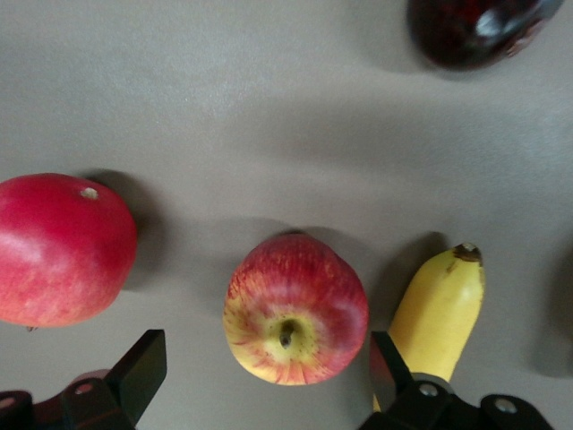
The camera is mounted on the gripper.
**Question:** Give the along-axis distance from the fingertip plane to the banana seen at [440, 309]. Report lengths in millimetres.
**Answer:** 21 millimeters

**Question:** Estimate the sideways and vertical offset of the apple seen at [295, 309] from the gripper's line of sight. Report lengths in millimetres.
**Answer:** right by 13 millimeters, then up by 22 millimeters

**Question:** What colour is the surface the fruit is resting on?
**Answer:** Grey

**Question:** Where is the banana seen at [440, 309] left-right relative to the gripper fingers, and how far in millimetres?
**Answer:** right by 91 millimeters

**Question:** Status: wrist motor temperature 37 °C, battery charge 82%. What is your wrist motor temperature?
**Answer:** 37 °C

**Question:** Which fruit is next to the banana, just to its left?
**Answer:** The red and yellow apple

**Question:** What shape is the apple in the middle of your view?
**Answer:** It is roughly round, with a small dip where the stem is.

